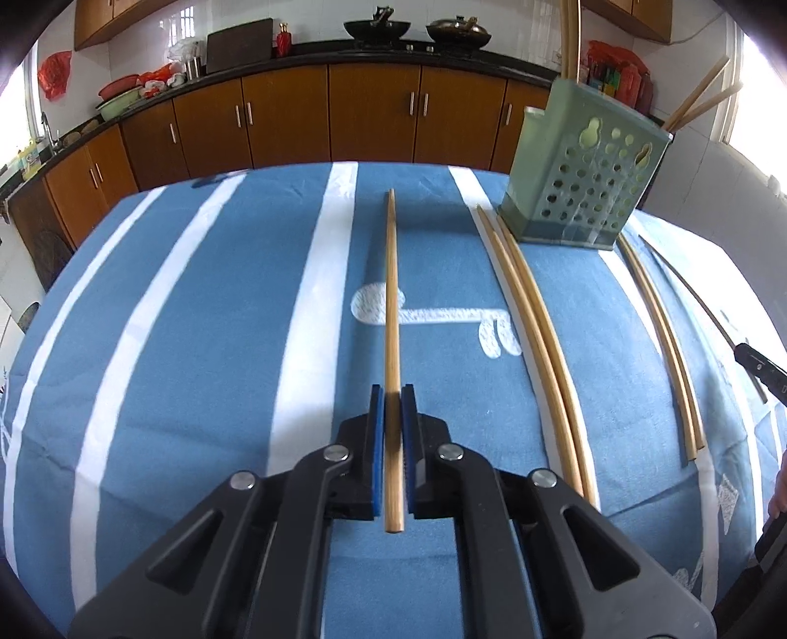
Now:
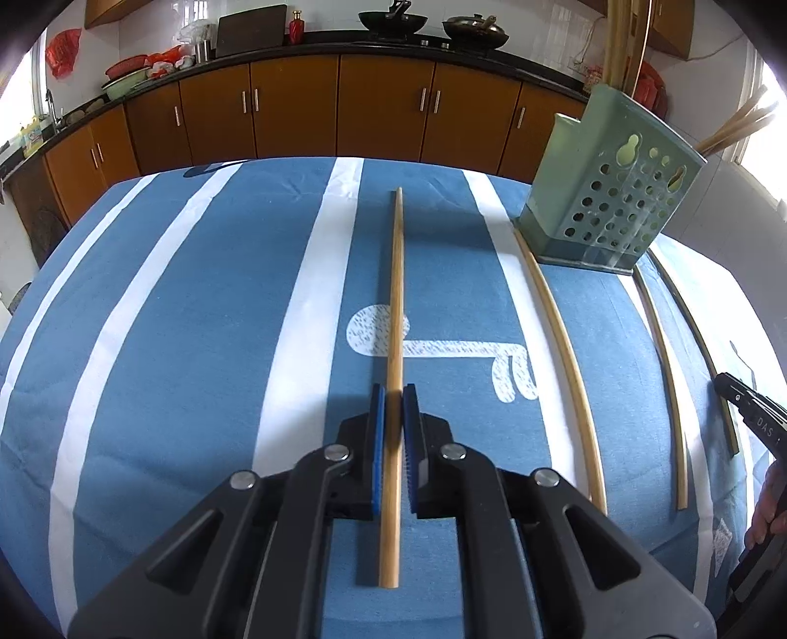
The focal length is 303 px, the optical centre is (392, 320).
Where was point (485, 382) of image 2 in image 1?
[473, 341]
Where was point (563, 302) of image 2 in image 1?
[544, 275]
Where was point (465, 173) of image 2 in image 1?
[452, 170]
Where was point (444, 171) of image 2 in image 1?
[432, 170]
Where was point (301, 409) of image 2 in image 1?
[315, 369]
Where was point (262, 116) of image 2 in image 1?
[256, 129]
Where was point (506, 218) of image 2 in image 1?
[489, 207]
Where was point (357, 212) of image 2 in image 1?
[355, 209]
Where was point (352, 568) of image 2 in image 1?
hidden
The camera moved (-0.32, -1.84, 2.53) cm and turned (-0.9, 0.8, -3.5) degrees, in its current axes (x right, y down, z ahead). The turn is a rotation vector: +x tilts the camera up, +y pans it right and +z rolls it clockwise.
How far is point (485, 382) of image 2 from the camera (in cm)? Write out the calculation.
Match in image 1: (473, 341)
Lens distortion: small
Without the rotation = (473, 341) rotated by (0.9, -0.8, 3.5) degrees = (467, 341)
Shift in y = 341 - 382 = -41 px
Pixels from centre = 341 - 320 = 21 px
Depth = (focal length * move down - pixels from centre * move ahead) / shift = (303 * (-1.84) - 21 * 2.53) / (-41) = (-557.52 - 53.13) / (-41) = -610.65 / (-41) = 14.9 cm
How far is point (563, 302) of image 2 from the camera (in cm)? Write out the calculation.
Match in image 1: (544, 275)
Lens distortion: too large to triangulate
Depth by eye ~ 18.8 cm
